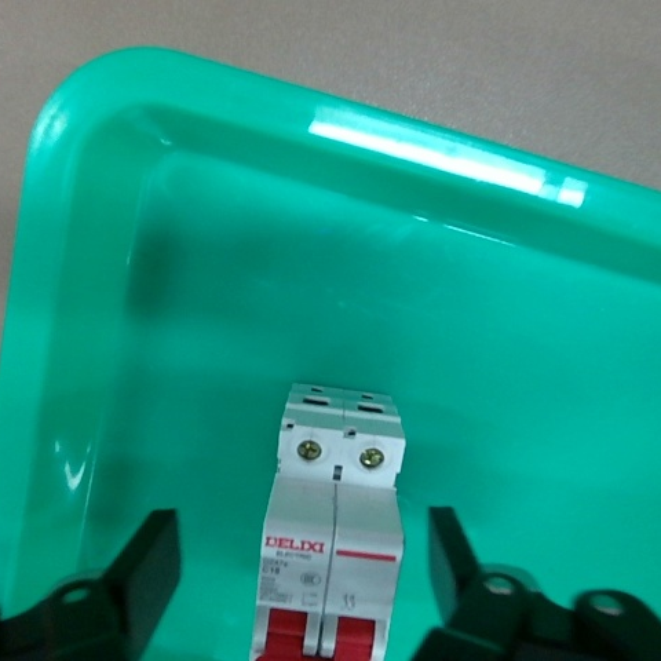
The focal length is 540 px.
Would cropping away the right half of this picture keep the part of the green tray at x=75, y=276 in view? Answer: yes
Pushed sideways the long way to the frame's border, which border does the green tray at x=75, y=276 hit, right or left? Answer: right
